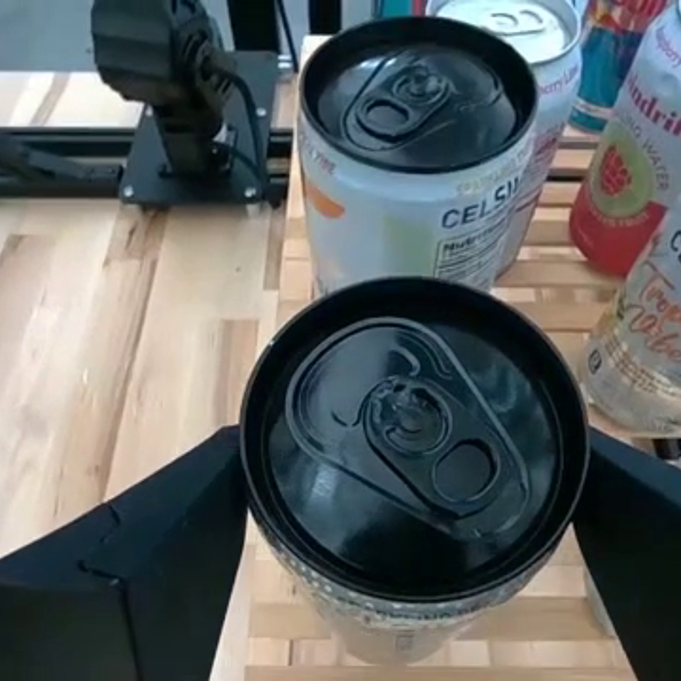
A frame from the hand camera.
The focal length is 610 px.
In the eye-in-hand camera, the up/down gap between the gripper's aim and the can is 0.9 centimetres up.
